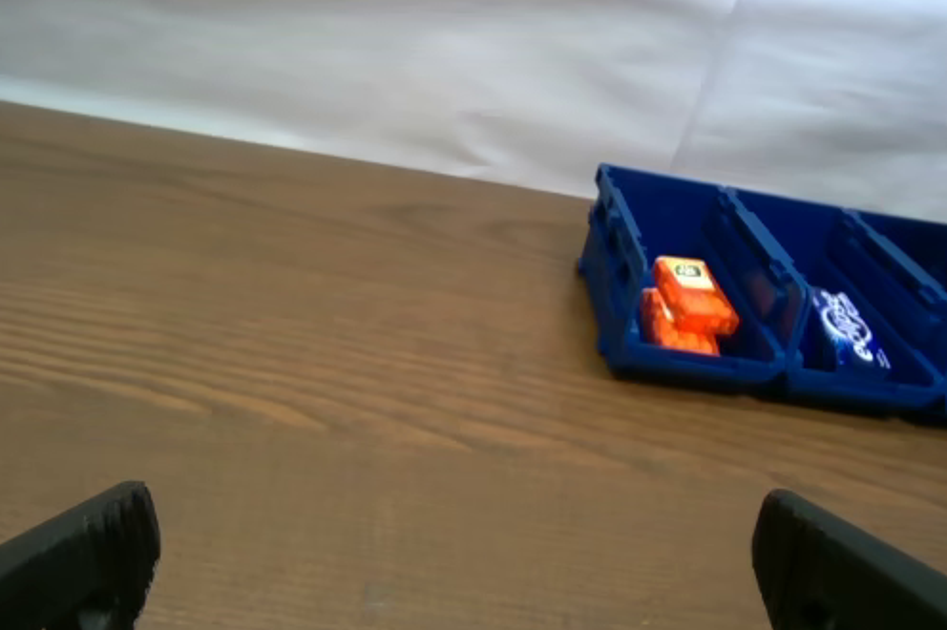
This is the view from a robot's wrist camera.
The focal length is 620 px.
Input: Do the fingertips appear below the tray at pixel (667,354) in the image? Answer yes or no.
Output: yes
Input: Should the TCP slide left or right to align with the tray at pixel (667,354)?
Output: right
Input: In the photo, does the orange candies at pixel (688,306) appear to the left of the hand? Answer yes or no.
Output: no
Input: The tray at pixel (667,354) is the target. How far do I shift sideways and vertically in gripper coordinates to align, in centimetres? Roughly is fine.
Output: right by 12 / down by 12
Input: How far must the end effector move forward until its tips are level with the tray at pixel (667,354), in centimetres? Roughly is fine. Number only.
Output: 25
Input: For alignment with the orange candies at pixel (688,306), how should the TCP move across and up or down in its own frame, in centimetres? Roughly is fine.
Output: right by 13 / down by 10
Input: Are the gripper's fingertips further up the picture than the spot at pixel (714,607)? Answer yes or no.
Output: yes
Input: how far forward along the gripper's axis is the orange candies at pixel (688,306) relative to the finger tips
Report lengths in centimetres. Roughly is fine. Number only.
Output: 28
